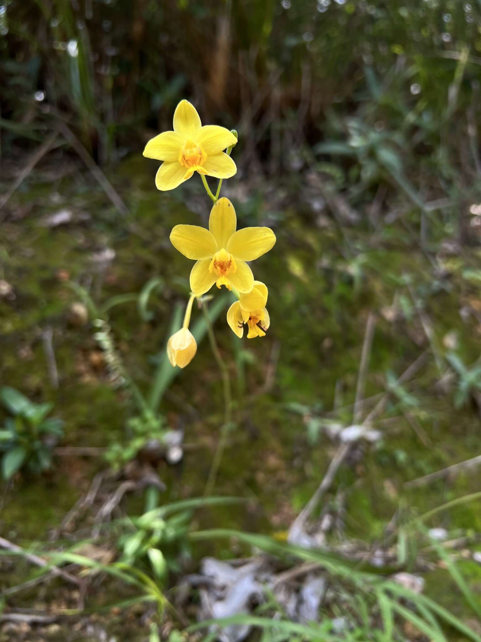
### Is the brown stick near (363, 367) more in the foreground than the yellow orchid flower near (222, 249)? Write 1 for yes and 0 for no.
0

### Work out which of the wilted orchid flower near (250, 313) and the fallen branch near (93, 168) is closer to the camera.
The wilted orchid flower

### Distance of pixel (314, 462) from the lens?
Roughly 29.1 cm

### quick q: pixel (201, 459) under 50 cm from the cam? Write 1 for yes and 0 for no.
1

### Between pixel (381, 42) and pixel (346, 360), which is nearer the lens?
Pixel (346, 360)

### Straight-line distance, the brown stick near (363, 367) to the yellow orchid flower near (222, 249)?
Roughly 21.0 cm

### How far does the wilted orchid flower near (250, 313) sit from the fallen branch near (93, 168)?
Roughly 27.3 cm

